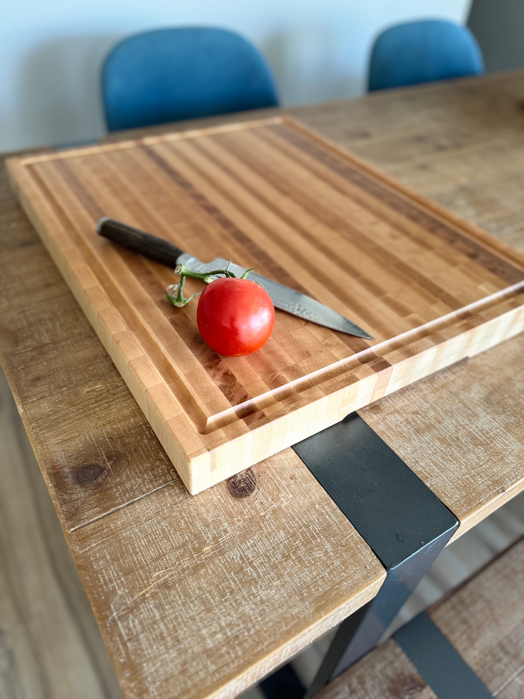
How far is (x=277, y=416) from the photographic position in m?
0.52

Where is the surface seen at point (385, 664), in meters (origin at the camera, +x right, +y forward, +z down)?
(0.17, 0.71, 0.44)

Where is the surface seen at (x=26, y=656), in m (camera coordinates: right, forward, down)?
(-0.48, 1.04, 0.62)

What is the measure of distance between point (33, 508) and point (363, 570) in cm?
105

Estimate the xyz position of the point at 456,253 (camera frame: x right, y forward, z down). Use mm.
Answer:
(294, 775, -146)

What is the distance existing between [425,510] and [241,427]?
0.21 m

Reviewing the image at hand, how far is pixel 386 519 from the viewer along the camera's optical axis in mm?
519

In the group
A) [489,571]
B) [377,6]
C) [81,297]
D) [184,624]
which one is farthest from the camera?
[377,6]

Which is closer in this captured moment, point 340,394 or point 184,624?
point 184,624

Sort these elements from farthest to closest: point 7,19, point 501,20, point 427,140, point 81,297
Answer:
point 501,20
point 7,19
point 427,140
point 81,297

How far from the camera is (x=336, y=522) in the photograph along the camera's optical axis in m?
0.51

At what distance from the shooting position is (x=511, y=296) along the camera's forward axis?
714mm

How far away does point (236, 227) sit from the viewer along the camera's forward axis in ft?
2.59

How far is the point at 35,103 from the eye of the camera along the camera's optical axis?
1.82 m

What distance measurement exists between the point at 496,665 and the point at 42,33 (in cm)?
205

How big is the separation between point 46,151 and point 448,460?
98 cm

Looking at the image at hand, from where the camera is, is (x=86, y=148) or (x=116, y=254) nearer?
(x=116, y=254)

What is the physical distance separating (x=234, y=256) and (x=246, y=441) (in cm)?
32

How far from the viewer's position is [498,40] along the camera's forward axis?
3178 millimetres

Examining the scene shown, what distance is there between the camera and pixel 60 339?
0.68 m

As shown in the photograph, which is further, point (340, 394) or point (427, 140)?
point (427, 140)

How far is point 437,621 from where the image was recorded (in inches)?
30.2

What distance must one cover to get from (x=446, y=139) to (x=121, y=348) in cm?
110
